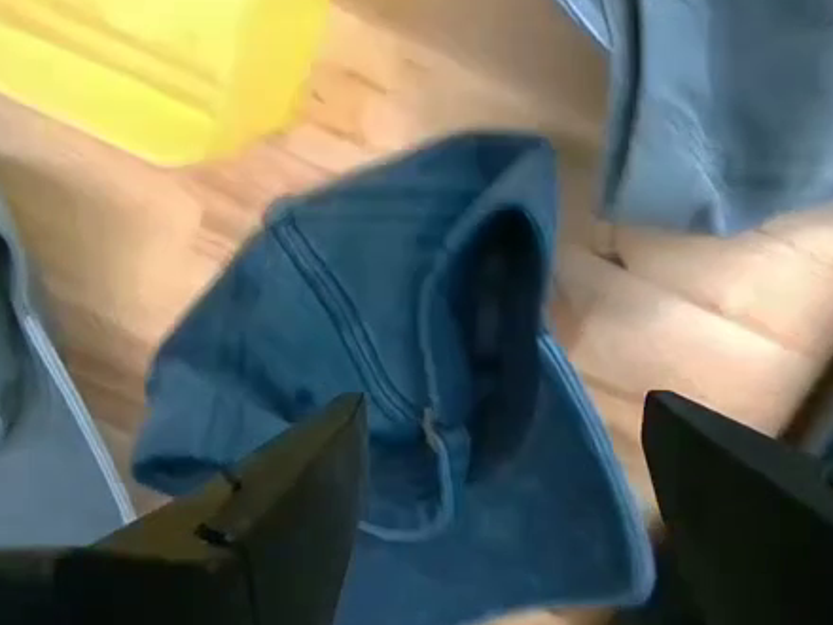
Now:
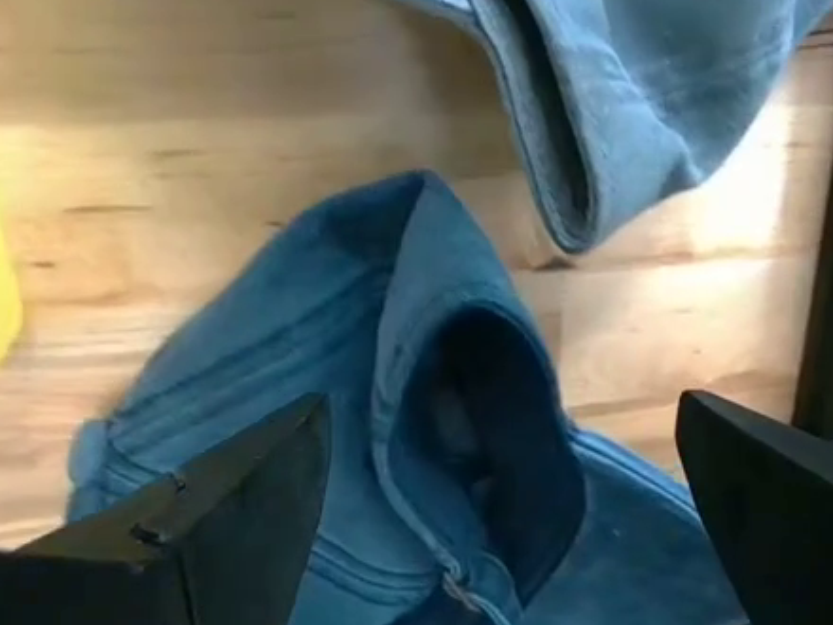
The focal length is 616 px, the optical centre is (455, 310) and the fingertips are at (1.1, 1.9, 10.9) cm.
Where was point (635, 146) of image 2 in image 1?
[674, 177]
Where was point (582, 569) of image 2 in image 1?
[517, 477]
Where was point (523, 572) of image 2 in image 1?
[479, 456]
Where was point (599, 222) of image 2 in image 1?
[620, 206]
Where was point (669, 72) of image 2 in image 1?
[740, 155]
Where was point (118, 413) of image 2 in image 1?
[303, 197]
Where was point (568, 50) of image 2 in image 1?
[649, 96]
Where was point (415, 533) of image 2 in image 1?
[425, 372]
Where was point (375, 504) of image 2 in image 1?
[410, 333]
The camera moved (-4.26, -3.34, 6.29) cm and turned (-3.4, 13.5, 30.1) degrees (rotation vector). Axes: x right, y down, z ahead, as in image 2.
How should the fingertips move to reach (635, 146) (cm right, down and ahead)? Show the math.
In image 1: (674, 177)
Lens distortion: small
Without the rotation = (674, 177) rotated by (3.4, -13.5, -30.1) degrees = (428, 92)
Disparity in x = 428 − 635 = -207 px
Pixels from centre = 428 − 455 = -27 px
Depth = (focal length × move right − pixels from centre × move ahead) ÷ disparity = (616 × (-4.26) − (-27) × 6.29) ÷ (-207) = (-2624.16 − (-169.83)) ÷ (-207) = -2454.33 ÷ (-207) = 11.9 cm
Right of the camera = (x − centre x) × depth ÷ focal length = (635 − 455) × 11.9 ÷ 616 = 3.5 cm
Down from the camera = (y − centre y) × depth ÷ focal length = (146 − 310) × 11.9 ÷ 616 = -3.2 cm
From the fingertips = (right, down, depth) − fingertips = (3.5, -3.2, 11.9) − (1.1, 1.9, 10.9) = (2.4, -5.1, 1.0) cm
Between the fingers? no
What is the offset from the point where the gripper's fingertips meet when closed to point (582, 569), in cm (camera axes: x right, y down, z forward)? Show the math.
In image 1: (517, 477)
Lens distortion: small
Without the rotation = (517, 477) rotated by (3.4, -13.5, -30.1) degrees = (443, 423)
Disparity in y = 423 − 569 = -146 px
Pixels from centre = 423 − 310 = 113 px
Depth = (focal length × move down − pixels from centre × move ahead) ÷ disparity = (616 × (-3.34) − 113 × 6.29) ÷ (-146) = (-2057.44 − 710.77) ÷ (-146) = -2768.21 ÷ (-146) = 19.0 cm
Right of the camera = (x − centre x) × depth ÷ focal length = (582 − 455) × 19.0 ÷ 616 = 3.9 cm
Down from the camera = (y − centre y) × depth ÷ focal length = (569 − 310) × 19.0 ÷ 616 = 8.0 cm
From the fingertips = (right, down, depth) − fingertips = (3.9, 8.0, 19.0) − (1.1, 1.9, 10.9) = (2.8, 6.1, 8.1) cm
Between the fingers? no
